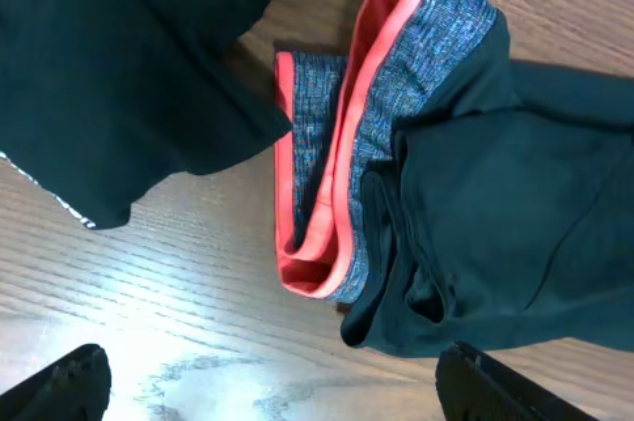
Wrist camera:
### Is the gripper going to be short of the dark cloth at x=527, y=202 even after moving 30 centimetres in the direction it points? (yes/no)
No.

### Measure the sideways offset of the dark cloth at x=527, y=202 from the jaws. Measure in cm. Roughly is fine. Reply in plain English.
Roughly 18 centimetres to the right for the dark cloth at x=527, y=202.

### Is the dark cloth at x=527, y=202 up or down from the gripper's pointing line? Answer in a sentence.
To aim directly at the dark cloth at x=527, y=202, the end effector must shift, in its own frame, down.

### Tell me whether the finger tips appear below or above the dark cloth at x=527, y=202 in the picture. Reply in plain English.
The finger tips appear below the dark cloth at x=527, y=202 in the picture.

